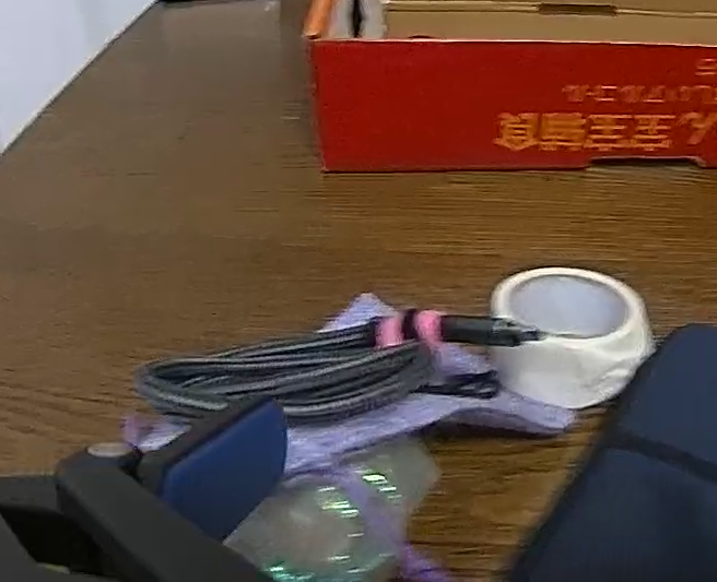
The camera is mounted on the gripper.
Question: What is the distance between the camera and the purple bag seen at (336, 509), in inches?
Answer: Maybe 7.8 inches.

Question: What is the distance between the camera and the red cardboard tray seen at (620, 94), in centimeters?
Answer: About 35.3 centimeters.

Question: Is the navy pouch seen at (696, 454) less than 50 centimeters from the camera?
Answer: Yep.

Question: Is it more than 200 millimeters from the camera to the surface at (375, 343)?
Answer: Yep.

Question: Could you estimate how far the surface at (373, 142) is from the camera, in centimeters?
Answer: Estimated at 38.2 centimeters.

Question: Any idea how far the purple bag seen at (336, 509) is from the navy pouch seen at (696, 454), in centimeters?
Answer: About 10.2 centimeters.

